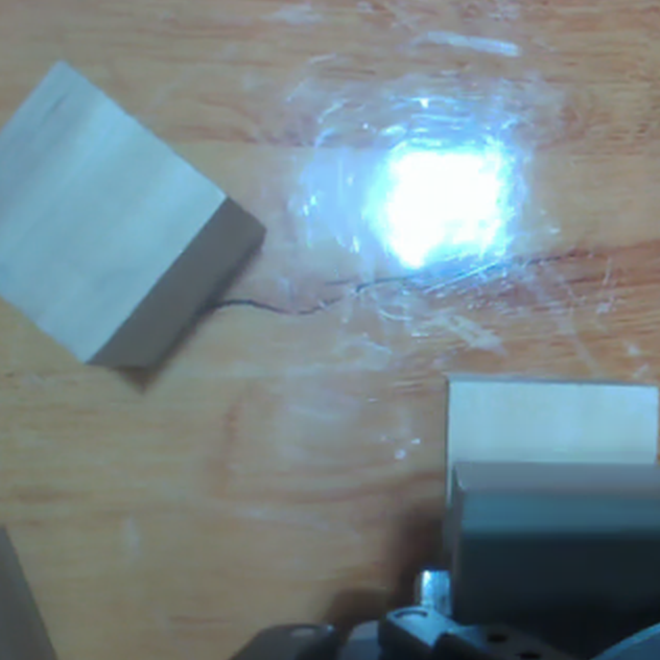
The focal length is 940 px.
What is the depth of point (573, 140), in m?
0.315
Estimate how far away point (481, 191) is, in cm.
31.5
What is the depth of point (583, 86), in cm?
31.5
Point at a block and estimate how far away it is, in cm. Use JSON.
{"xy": [88, 224], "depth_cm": 25.5}
